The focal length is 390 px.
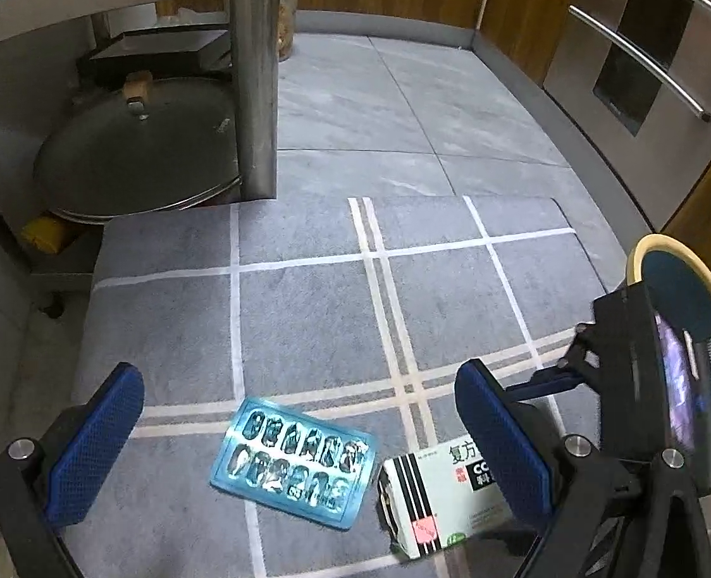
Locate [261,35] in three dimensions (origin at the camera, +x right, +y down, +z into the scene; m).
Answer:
(-0.062, -0.182, 0.231)

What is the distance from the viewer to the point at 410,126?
89.2cm

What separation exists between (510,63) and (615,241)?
72.4 cm

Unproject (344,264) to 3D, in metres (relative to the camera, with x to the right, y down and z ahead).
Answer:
(-0.009, -0.021, 0.334)

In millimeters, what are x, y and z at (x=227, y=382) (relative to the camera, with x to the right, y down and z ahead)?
(-88, 67, 259)

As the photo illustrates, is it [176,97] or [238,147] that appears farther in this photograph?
[176,97]

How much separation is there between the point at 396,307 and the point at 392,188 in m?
0.477

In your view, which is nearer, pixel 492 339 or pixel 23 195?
pixel 492 339

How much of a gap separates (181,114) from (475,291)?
1.356ft

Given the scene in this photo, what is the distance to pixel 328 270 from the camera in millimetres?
327

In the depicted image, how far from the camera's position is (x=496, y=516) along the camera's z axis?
217 millimetres

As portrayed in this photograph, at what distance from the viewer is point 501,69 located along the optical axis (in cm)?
116.3

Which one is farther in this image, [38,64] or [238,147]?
[38,64]

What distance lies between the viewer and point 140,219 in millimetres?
323

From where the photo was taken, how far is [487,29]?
116.9 centimetres

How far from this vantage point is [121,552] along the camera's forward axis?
0.173m

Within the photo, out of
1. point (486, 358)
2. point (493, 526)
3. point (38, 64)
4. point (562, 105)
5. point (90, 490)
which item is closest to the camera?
point (90, 490)

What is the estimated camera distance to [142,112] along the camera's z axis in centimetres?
37.3

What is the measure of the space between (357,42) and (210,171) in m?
1.120

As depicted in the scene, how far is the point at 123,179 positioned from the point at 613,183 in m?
1.007

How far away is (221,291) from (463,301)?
0.206m

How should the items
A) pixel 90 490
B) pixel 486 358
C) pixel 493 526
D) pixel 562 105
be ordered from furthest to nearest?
pixel 562 105 > pixel 486 358 > pixel 493 526 > pixel 90 490

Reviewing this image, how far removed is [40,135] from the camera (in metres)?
0.446
